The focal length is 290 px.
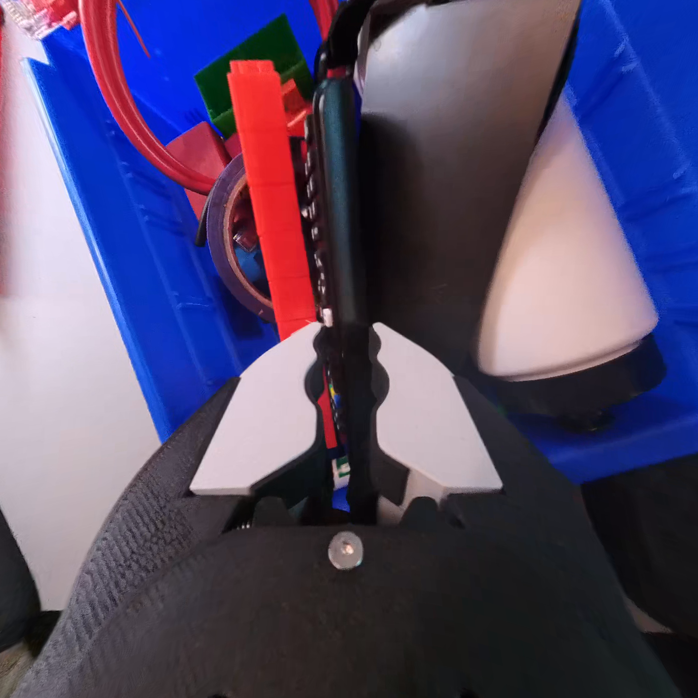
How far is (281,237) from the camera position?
12.6 centimetres

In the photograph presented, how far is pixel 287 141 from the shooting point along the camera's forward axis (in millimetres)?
119

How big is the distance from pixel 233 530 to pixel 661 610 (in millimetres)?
235

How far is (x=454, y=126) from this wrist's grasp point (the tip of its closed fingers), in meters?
0.088

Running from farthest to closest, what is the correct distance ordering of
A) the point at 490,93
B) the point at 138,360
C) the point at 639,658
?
the point at 138,360
the point at 490,93
the point at 639,658

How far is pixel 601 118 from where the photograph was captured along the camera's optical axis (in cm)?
11.5

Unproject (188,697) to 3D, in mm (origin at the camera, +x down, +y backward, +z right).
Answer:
(43, -36, -20)

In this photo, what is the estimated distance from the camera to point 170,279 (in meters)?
0.144

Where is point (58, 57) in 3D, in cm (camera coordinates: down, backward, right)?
(-13.4, -13.4, -13.3)

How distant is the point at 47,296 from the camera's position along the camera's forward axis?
0.280 meters

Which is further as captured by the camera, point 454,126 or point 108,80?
point 108,80

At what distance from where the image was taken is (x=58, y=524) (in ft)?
0.949

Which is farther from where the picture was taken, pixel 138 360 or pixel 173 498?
pixel 138 360

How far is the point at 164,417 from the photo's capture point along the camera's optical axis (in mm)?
116

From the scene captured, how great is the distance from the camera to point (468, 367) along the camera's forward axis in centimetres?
14.1

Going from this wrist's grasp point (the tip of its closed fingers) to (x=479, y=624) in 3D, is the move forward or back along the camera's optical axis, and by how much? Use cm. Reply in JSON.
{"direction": "back", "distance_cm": 10.2}

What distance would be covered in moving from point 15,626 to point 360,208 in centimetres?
50.8

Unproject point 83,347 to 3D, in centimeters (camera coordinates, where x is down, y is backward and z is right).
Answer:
(-0.1, -27.2, -24.6)

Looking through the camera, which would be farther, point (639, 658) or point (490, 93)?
point (490, 93)

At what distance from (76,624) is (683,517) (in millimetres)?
241

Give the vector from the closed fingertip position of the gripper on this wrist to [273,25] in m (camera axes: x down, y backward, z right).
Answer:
(-0.169, -0.018, -0.041)

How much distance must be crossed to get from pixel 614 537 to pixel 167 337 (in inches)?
9.98

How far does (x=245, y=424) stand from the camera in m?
0.078

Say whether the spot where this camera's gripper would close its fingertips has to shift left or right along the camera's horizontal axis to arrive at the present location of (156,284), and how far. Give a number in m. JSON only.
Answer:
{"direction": "left", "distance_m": 0.088}

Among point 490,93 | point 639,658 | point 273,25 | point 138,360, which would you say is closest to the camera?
point 639,658

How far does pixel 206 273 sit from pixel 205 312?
27 mm

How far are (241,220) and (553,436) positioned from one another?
0.647 feet
